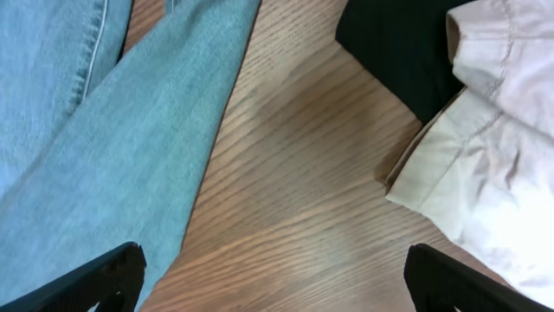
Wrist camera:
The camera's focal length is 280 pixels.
### Would tapping the jeans at (108,125) from the left move it closer to the middle of the image?
yes

### Where, right or left, would the jeans at (108,125) be in a top-bottom flipped copy of the picture?
left

### If the image centre were the origin and the x-axis pointed right, would the beige garment at (473,174)'s x value be negative or positive?
positive

